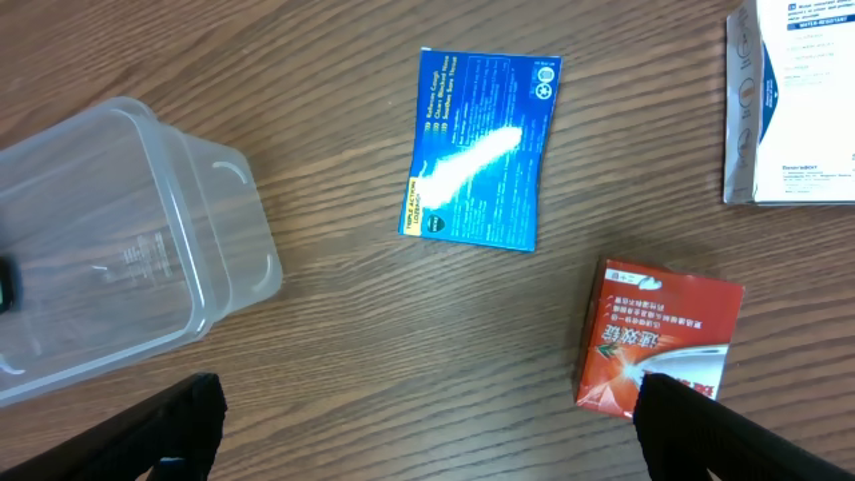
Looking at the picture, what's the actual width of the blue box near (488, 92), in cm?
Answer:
roughly 7.3cm
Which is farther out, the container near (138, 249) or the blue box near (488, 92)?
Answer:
the container
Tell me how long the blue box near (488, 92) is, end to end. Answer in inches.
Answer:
roughly 4.3in
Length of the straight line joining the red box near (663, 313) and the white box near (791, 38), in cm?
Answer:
roughly 15.0cm
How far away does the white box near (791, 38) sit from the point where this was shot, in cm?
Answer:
roughly 21.2cm
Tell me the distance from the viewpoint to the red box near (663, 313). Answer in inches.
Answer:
roughly 9.2in
